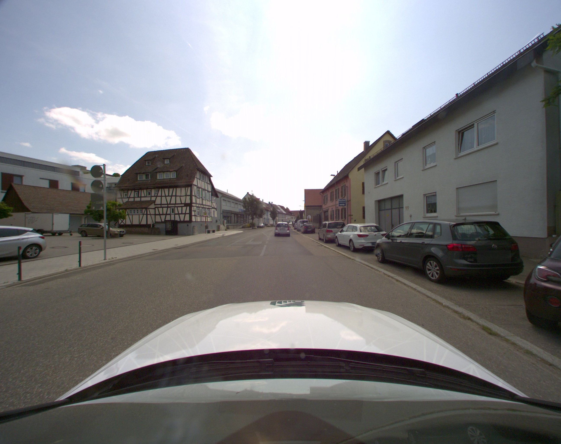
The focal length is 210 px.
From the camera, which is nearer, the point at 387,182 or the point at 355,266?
the point at 355,266

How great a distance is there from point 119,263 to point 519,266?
450 inches

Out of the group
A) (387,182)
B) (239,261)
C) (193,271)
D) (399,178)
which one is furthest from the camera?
(387,182)

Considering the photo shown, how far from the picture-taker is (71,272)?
7241mm

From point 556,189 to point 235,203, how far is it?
183ft

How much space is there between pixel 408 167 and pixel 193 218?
2446 centimetres

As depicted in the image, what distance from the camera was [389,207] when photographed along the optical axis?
1763 centimetres

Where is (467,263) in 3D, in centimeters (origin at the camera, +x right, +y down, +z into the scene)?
(400, 92, 458)

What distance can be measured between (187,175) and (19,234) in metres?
19.5

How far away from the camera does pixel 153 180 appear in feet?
94.1

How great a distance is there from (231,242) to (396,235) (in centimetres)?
1268

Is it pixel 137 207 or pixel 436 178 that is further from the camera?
pixel 137 207

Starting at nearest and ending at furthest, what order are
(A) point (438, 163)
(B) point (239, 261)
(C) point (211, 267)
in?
(C) point (211, 267), (B) point (239, 261), (A) point (438, 163)

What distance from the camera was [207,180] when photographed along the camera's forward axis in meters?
32.8

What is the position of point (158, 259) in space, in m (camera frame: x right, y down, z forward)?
(-5.72, 1.72, 9.50)

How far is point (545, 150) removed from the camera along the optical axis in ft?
23.7

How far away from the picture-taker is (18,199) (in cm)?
2603

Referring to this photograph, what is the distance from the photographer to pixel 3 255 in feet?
28.2

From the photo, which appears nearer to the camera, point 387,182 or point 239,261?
point 239,261

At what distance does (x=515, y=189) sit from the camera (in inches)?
319

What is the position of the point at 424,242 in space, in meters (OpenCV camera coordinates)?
(3.72, 0.57, 5.55)

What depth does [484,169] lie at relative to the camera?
926 cm

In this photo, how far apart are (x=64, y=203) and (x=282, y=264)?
38.4 metres
